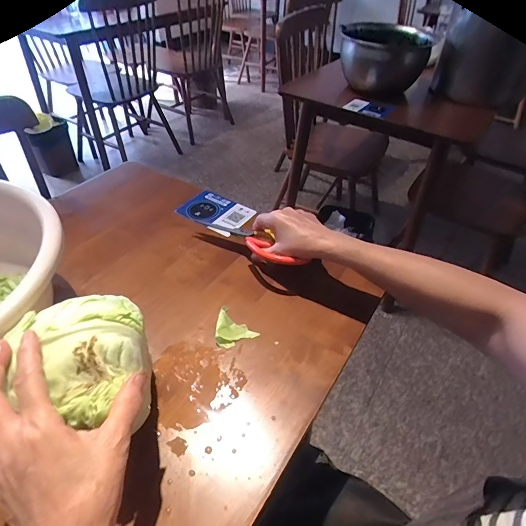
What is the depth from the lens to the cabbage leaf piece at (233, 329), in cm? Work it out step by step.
Opposite edges: (220, 308), (256, 337)
Physical size parallel to the image plane ≈ 6.0 cm
Size in pixels = √((256 − 220)² + (337 − 308)²) = 46 px
Focal length ≈ 360 px
Distance from the camera = focal length × physical size ÷ size in pixels = 360 × 6.0 ÷ 46 = 47.0 cm
